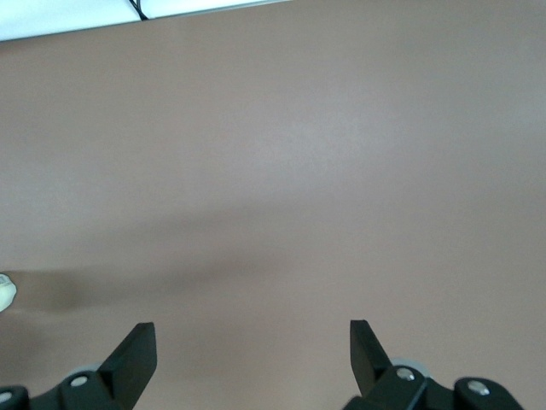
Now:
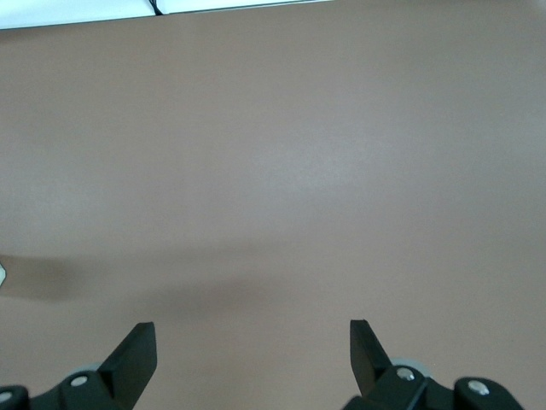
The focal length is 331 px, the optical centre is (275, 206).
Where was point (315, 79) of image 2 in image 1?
[308, 78]
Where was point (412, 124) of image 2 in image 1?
[406, 120]
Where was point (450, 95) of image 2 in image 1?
[444, 88]
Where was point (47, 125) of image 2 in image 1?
[41, 140]
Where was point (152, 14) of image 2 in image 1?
[137, 19]
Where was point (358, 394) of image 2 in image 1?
on the gripper
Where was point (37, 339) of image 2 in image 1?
[53, 347]
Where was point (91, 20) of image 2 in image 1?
[76, 28]
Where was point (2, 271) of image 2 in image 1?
[13, 286]
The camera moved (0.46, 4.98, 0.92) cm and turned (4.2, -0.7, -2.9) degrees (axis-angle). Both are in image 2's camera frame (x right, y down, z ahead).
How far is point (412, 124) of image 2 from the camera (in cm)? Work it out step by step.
Same point in image 1: (406, 120)
Lens distortion: small
Without the rotation = (406, 120) rotated by (-4.2, 0.7, 2.9) degrees = (412, 152)
Shift in y = 152 - 124 = 28 px
Pixels from centre = 152 - 206 = -54 px
Depth = (focal length * move down - pixels from centre * move ahead) / shift = (331 * 4.98 - (-54) * 0.92) / 28 = (1648.38 - (-49.68)) / 28 = 1698.06 / 28 = 60.6 cm
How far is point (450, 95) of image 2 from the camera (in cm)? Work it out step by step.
Same point in image 1: (444, 88)
Lens distortion: small
Without the rotation = (444, 88) rotated by (-4.2, 0.7, 2.9) degrees = (450, 123)
Shift in y = 123 - 95 = 28 px
Pixels from centre = 123 - 206 = -83 px
Depth = (focal length * move down - pixels from centre * move ahead) / shift = (331 * 4.98 - (-83) * 0.92) / 28 = (1648.38 - (-76.36)) / 28 = 1724.74 / 28 = 61.6 cm
